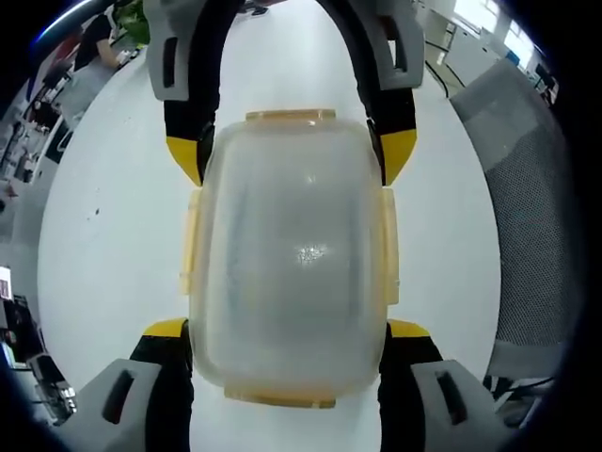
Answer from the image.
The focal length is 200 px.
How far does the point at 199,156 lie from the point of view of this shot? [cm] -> Around 11.8 cm.
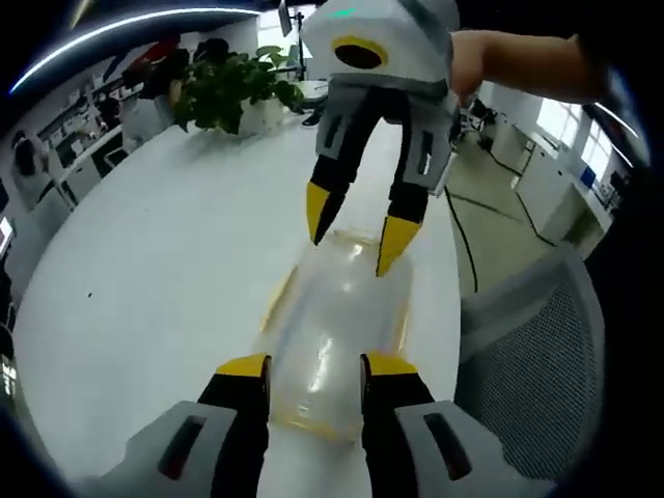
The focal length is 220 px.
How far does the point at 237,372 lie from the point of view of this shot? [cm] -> Around 8.0 cm.
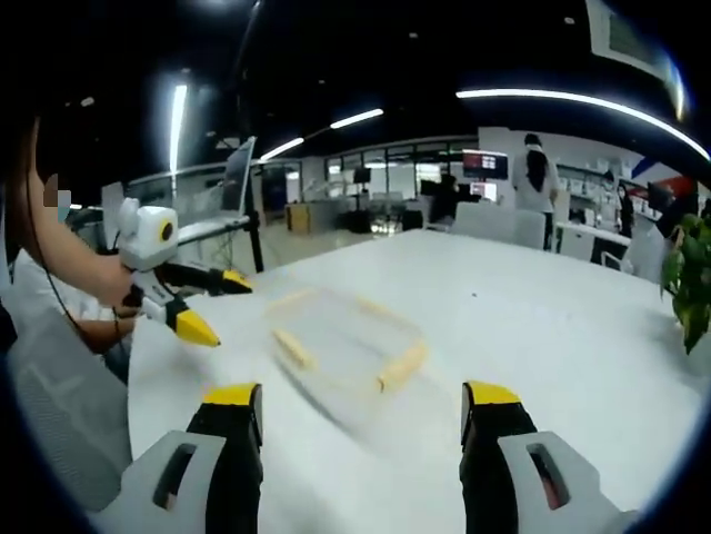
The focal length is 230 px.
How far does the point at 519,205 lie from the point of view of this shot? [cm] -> Around 195.1 cm.
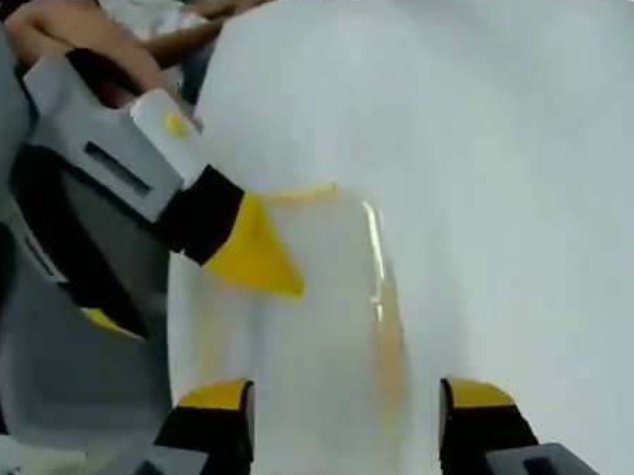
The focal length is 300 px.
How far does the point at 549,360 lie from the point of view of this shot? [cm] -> Around 15.7 cm.
